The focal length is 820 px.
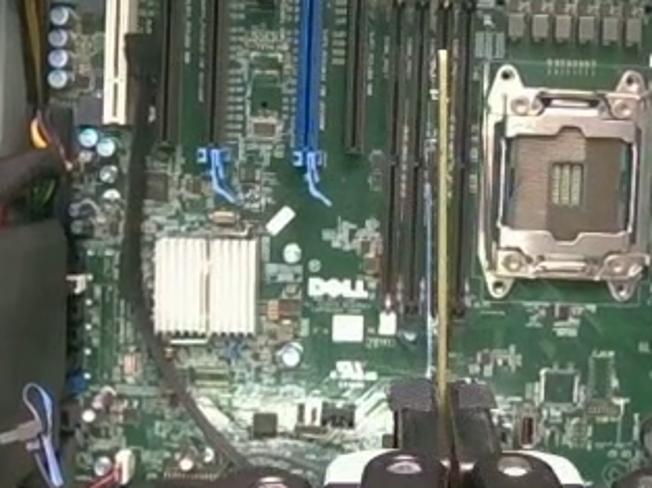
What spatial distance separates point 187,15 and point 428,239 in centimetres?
14.6

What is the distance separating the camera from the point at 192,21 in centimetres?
36.1

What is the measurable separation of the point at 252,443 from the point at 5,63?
197 millimetres

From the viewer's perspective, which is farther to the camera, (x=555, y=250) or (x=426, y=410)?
(x=555, y=250)

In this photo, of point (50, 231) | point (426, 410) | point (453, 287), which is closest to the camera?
point (426, 410)

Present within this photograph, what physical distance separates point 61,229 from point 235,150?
0.080m

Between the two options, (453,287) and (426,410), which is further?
(453,287)

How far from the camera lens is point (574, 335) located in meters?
0.369

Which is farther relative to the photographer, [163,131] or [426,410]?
[163,131]

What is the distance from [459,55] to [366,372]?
0.149 meters

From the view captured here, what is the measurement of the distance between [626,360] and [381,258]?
0.398ft

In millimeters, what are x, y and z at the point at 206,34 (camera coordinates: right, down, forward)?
(-52, -92, 356)

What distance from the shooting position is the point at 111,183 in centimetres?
37.3

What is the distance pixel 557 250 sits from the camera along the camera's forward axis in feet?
1.175

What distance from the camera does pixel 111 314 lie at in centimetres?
38.1

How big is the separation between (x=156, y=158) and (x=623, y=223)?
0.692ft

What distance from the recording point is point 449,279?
36.7cm

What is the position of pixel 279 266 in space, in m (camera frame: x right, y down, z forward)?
(-0.020, 0.009, 0.373)

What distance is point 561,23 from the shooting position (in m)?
0.344

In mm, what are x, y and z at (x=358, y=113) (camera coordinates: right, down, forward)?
(14, -58, 358)

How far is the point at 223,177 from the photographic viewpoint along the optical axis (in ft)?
1.196

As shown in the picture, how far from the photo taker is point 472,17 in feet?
1.143

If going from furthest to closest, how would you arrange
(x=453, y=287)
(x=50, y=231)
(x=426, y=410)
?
(x=453, y=287) > (x=50, y=231) > (x=426, y=410)
